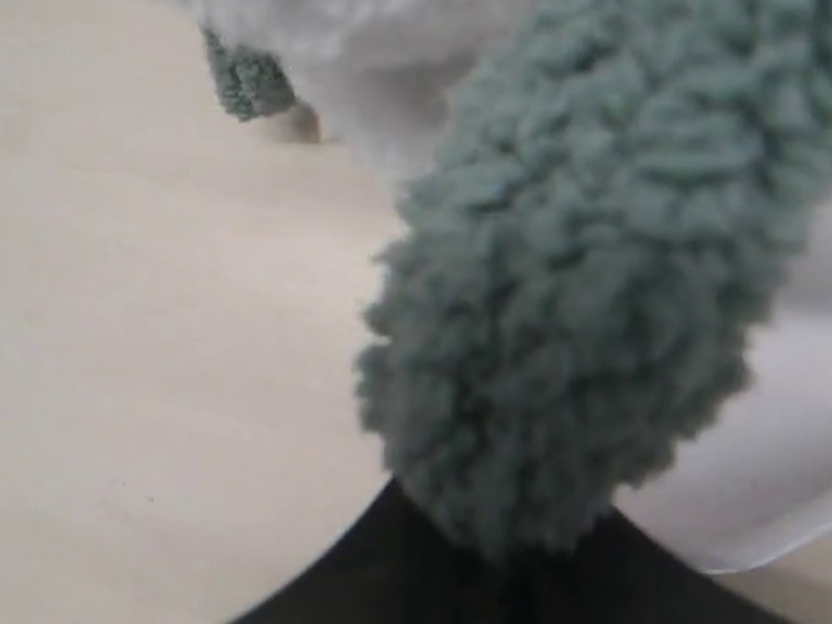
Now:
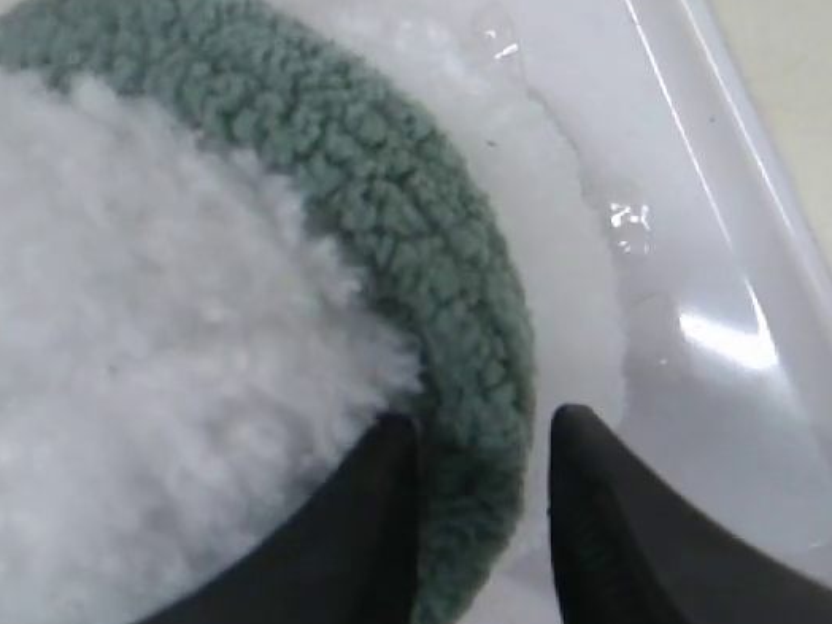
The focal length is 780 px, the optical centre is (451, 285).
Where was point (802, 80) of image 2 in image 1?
out of view
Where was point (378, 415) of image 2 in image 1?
moved
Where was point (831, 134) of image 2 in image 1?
out of view
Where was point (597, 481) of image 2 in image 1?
on the gripper
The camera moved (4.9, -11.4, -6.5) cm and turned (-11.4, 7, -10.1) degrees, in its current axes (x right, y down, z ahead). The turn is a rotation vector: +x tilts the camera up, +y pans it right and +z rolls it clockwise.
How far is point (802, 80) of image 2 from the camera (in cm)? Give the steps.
Same point in image 1: out of view, so can't triangulate
Depth: about 23.3 cm
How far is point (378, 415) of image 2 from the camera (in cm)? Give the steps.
Same point in image 1: it moved, so can't triangulate
Depth: about 11.1 cm
